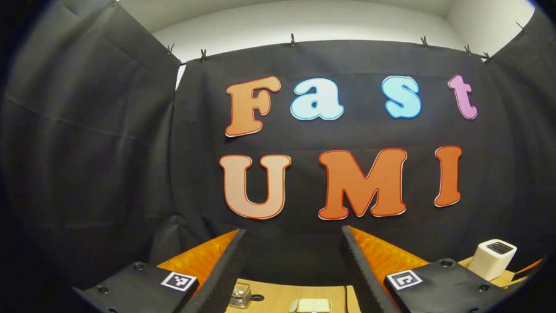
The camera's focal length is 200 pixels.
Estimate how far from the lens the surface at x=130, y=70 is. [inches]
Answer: about 21.8 in
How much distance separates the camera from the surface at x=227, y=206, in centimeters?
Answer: about 79.6 cm
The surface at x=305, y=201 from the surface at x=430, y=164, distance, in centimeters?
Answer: about 51.8 cm
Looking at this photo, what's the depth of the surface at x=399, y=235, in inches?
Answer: about 24.8 in
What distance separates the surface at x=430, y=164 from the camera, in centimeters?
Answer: about 59.7 cm
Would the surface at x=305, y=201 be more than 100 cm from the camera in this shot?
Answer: no
